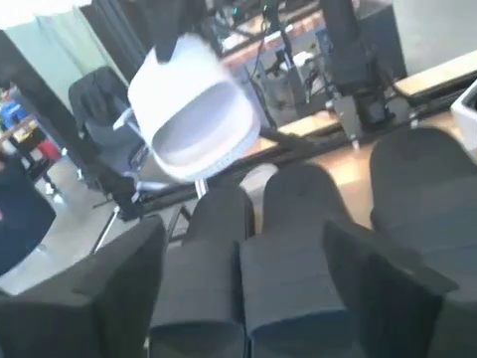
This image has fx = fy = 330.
- Someone named the side of the pale slide that the black slides is on and got it wrong. Which side did they name, left or right?
- left
- From the camera's view, does putting your hand on the right side of the pale slide and pushing move the pale slide toward the black slides?
- no
- If the screen darkens row by row starting at the top, which of the black slides or the pale slide goes dark first?
- the pale slide
- If y grows downward from the top of the photo, does the black slides have a smaller y than the pale slide?
- no
